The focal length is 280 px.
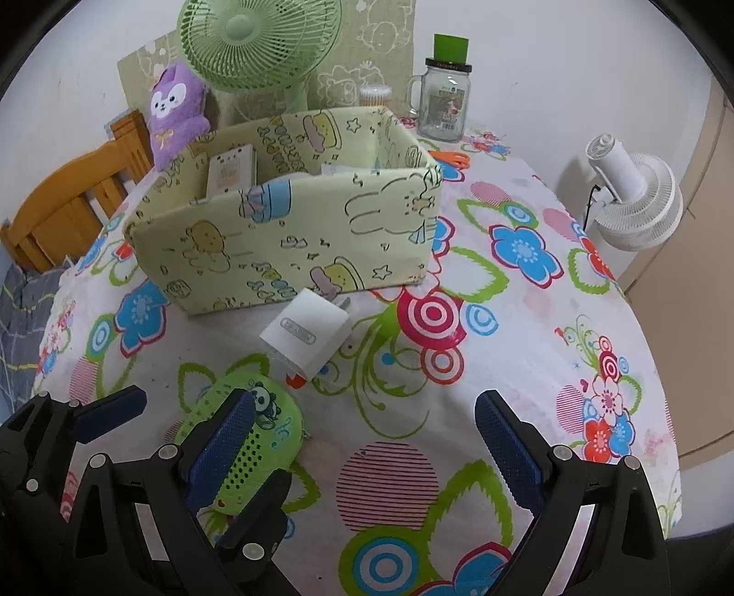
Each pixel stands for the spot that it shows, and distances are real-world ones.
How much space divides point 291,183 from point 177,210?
0.215ft

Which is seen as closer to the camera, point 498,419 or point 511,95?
point 498,419

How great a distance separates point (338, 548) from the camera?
0.387ft

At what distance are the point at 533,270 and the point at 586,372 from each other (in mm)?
106

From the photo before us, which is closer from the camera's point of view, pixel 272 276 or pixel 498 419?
pixel 498 419

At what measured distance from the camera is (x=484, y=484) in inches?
5.34

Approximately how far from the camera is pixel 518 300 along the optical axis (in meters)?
0.208

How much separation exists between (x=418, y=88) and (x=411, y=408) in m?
0.469

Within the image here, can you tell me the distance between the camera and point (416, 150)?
15.6 cm

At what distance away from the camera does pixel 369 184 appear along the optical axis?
13.4cm

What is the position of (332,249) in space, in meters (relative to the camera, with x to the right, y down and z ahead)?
(-0.019, -0.039, 0.167)

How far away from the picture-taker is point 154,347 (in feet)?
0.619

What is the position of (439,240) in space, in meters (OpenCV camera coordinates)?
(0.068, -0.068, 0.247)

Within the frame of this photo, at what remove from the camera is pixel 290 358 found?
0.158 meters

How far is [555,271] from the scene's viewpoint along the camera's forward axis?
22.8cm

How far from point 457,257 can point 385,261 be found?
0.283 feet

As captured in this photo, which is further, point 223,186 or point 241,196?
point 223,186
